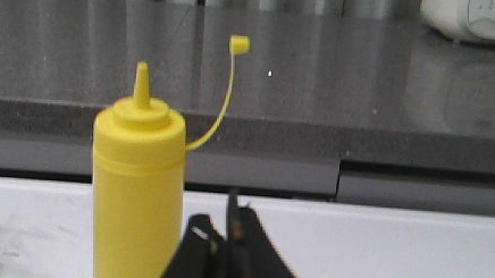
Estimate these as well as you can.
Query: Determine the left-right offset of the bottle from the fingertips. Give it in m. A rough figure will do.
Result: left 0.05 m
Query: How far forward along the gripper's pointing direction does the bottle sit relative to the gripper's fingertips in m? A rough figure will do.
Result: about 0.23 m
